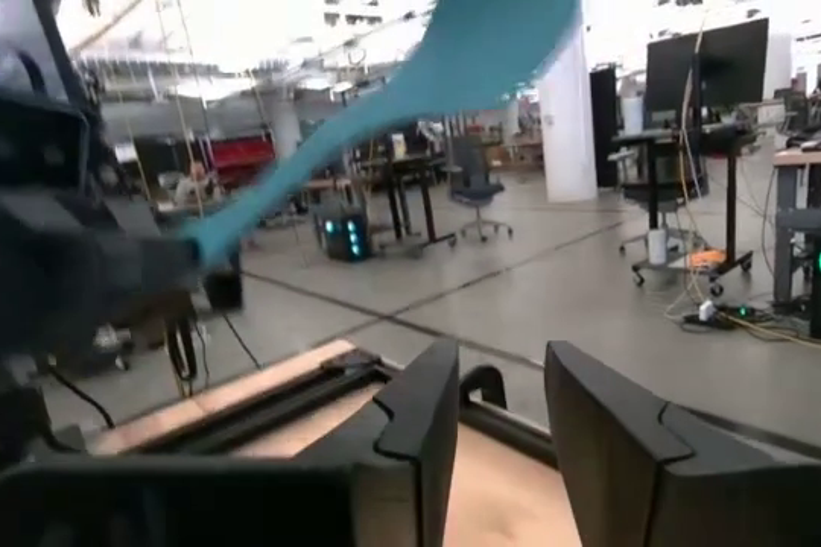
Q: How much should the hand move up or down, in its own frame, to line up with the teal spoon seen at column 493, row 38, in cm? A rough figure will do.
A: You'd move 7cm up.
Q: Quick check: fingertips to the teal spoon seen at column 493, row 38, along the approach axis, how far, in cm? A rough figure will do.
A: About 3cm, forward only.
